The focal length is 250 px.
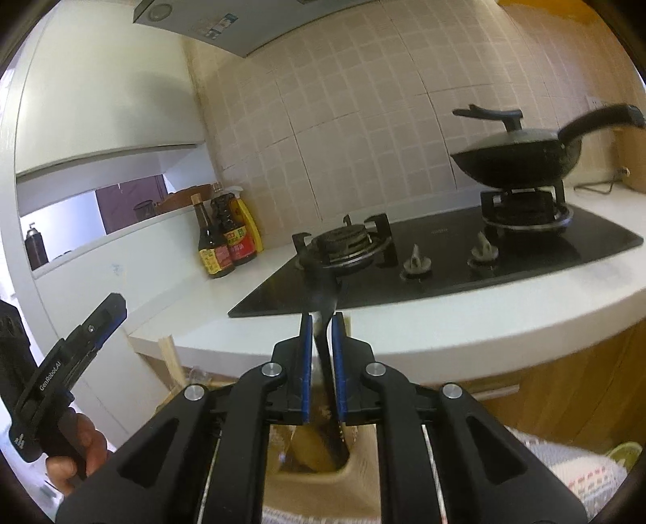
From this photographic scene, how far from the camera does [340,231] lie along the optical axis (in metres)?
0.56

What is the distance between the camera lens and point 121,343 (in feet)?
1.47

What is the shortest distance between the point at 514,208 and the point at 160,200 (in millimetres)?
1403

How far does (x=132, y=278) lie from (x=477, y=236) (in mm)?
798

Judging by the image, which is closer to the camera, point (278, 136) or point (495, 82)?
point (495, 82)

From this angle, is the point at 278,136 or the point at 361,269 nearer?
the point at 361,269

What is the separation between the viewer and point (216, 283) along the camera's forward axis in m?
0.68

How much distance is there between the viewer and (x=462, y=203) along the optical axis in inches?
25.12

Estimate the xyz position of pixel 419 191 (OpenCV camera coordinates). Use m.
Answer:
(0.292, -0.213, 0.684)

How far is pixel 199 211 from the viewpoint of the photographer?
69.4cm

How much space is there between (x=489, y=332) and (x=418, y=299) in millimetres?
105

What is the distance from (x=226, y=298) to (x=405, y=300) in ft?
1.26

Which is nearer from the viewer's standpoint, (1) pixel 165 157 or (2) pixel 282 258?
(2) pixel 282 258

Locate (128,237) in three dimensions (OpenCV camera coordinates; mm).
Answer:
(-528, -67, 524)

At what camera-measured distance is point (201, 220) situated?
0.70 meters

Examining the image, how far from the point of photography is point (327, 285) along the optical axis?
1.305 ft

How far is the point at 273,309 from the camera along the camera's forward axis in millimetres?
367

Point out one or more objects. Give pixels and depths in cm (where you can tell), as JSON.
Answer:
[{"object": "black gas hob", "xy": [444, 258], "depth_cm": 34.2}, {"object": "holder", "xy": [365, 464]}, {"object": "lidded black wok", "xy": [517, 157], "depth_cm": 26.9}, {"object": "black spoon", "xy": [321, 290]}]
